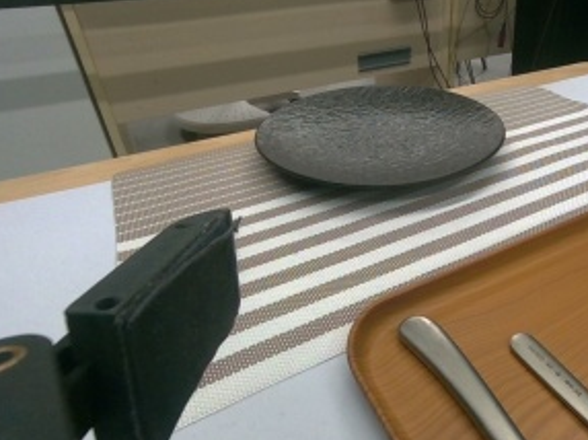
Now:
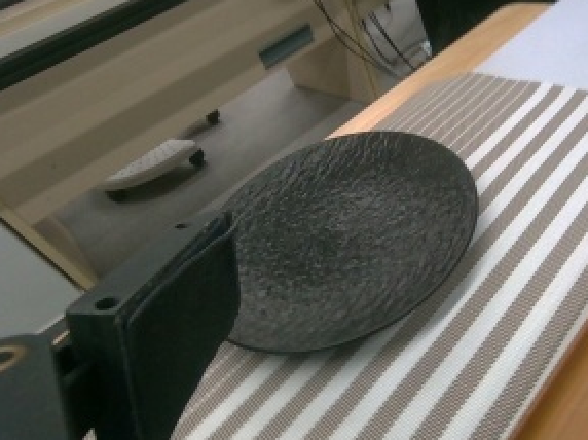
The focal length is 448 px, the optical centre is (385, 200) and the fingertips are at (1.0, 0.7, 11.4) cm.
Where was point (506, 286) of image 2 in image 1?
[498, 206]
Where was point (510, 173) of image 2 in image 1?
[535, 148]
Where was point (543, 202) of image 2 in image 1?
[553, 170]
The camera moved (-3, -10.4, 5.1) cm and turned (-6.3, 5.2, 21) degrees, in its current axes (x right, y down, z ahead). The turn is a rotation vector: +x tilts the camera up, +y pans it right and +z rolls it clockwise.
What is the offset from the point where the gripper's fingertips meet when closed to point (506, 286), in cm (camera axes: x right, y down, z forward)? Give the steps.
In image 1: (498, 206)
Lens distortion: small
With the camera's turn undone = (498, 206) rotated by (6.3, -5.2, -21) degrees = (443, 125)
Disparity in y = 125 − 286 = -161 px
Pixels from centre = 125 − 200 = -75 px
Depth = (focal length × move down − pixels from centre × move ahead) / disparity = (448 × (-10.4) − (-75) × 5.1) / (-161) = (-4659.2 − (-382.5)) / (-161) = -4276.7 / (-161) = 26.6 cm
Right of the camera = (x − centre x) × depth / focal length = (506 − 385) × 26.6 / 448 = 7.2 cm
Down from the camera = (y − centre y) × depth / focal length = (286 − 200) × 26.6 / 448 = 5.1 cm
From the fingertips = (right, down, depth) − fingertips = (7.2, 5.1, 26.6) − (1.0, 0.7, 11.4) = (6.2, 4.4, 15.2) cm
Would closing now pinch that exact spot? no
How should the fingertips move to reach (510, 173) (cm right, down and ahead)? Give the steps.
In image 1: (535, 148)
Lens distortion: small
With the camera's turn undone = (535, 148) rotated by (6.3, -5.2, -21) degrees = (458, 57)
Disparity in y = 57 − 173 = -116 px
Pixels from centre = 57 − 200 = -143 px
Depth = (focal length × move down − pixels from centre × move ahead) / disparity = (448 × (-10.4) − (-143) × 5.1) / (-116) = (-4659.2 − (-729.3)) / (-116) = -3929.9 / (-116) = 33.9 cm
Right of the camera = (x − centre x) × depth / focal length = (510 − 385) × 33.9 / 448 = 9.5 cm
Down from the camera = (y − centre y) × depth / focal length = (173 − 200) × 33.9 / 448 = -2.0 cm
From the fingertips = (right, down, depth) − fingertips = (9.5, -2.0, 33.9) − (1.0, 0.7, 11.4) = (8.5, -2.7, 22.5) cm
Would closing now pinch that exact spot? no
